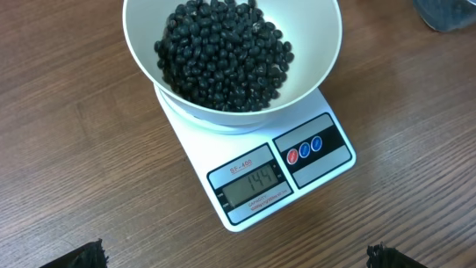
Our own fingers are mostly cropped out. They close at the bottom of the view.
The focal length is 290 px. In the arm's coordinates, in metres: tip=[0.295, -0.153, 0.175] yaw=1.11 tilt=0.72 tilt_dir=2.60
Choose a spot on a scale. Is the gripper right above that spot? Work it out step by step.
Scale: at (263, 162)
Going straight down, the gripper lands at: (229, 243)
Offset right in the image ≈ 0.030 m
Offset up in the image ≈ 0.075 m
Image right, in the arm's axes = (cos(yaw), sin(yaw)) = (cos(1.11), sin(1.11)) = (0.445, 0.896)
Image up, in the arm's axes = (-sin(yaw), cos(yaw)) = (-0.896, 0.445)
Move = offset right × image right + offset up × image up = 0.030 × (0.445, 0.896) + 0.075 × (-0.896, 0.445) = (-0.054, 0.060) m
New position = tip + move = (0.295, -0.153) + (-0.054, 0.060) = (0.241, -0.093) m
Length of the move = √((-0.054)² + 0.060²) = 0.081 m
Lined up (within 0.02 m)? 0.081 ≥ 0.02, so no
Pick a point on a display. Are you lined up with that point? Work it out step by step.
Display: at (260, 179)
Going straight down, the gripper lands at: (229, 243)
Offset right in the image ≈ 0.027 m
Offset up in the image ≈ 0.059 m
Image right, in the arm's axes = (cos(yaw), sin(yaw)) = (cos(1.11), sin(1.11)) = (0.445, 0.896)
Image up, in the arm's axes = (-sin(yaw), cos(yaw)) = (-0.896, 0.445)
Move = offset right × image right + offset up × image up = 0.027 × (0.445, 0.896) + 0.059 × (-0.896, 0.445) = (-0.041, 0.050) m
New position = tip + move = (0.295, -0.153) + (-0.041, 0.050) = (0.254, -0.103) m
Length of the move = √((-0.041)² + 0.050²) = 0.065 m
Lined up (within 0.02 m)? 0.065 ≥ 0.02, so no
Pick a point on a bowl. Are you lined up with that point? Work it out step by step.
Bowl: at (307, 20)
Going straight down, the gripper lands at: (229, 243)
Offset right in the image ≈ 0.066 m
Offset up in the image ≈ 0.200 m
Image right, in the arm's axes = (cos(yaw), sin(yaw)) = (cos(1.11), sin(1.11)) = (0.445, 0.896)
Image up, in the arm's axes = (-sin(yaw), cos(yaw)) = (-0.896, 0.445)
Move = offset right × image right + offset up × image up = 0.066 × (0.445, 0.896) + 0.200 × (-0.896, 0.445) = (-0.150, 0.148) m
New position = tip + move = (0.295, -0.153) + (-0.150, 0.148) = (0.145, -0.005) m
Length of the move = √((-0.150)² + 0.148²) = 0.211 m
Lined up (within 0.02 m)? 0.211 ≥ 0.02, so no
